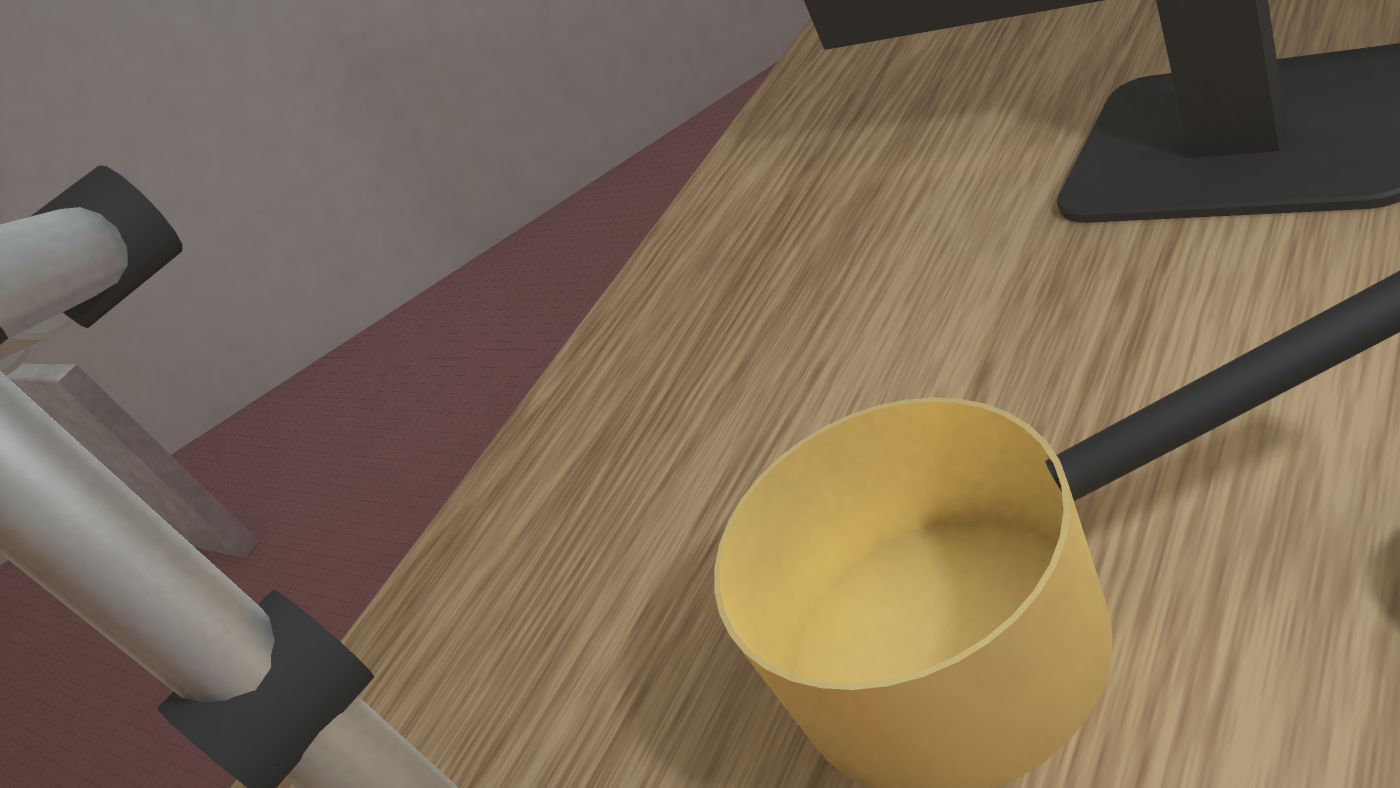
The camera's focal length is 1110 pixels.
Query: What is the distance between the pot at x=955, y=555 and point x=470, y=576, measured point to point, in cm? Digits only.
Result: 35.3
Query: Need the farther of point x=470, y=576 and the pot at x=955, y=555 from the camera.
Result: point x=470, y=576
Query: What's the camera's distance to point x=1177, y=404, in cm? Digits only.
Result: 47.3
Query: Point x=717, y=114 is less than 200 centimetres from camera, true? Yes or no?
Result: no
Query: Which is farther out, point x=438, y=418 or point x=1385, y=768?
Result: point x=438, y=418
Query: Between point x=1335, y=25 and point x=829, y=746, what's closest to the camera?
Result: point x=829, y=746
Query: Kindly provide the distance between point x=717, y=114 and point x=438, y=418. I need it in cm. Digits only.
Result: 132.1
